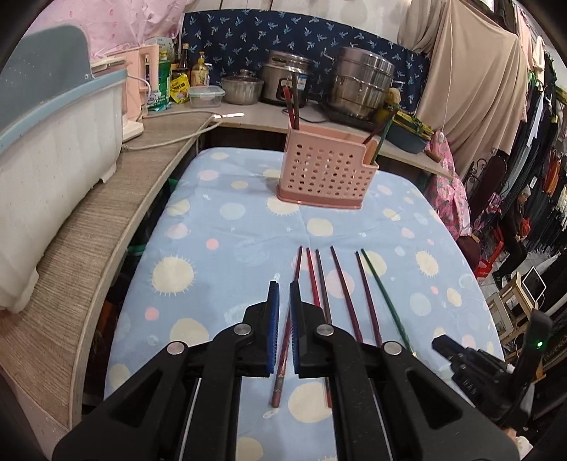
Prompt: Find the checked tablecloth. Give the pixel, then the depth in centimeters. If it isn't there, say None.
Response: None

Prompt: Please report the distance between the lens and the spotted blue tablecloth near column 220, row 199. [centimeters] Digits only. If it isn't there, say None.
Response: 39.7

Prompt: Point column 128, row 120 nearer to the lens than the pink perforated holder? If it isn't there, say None.
Response: Nope

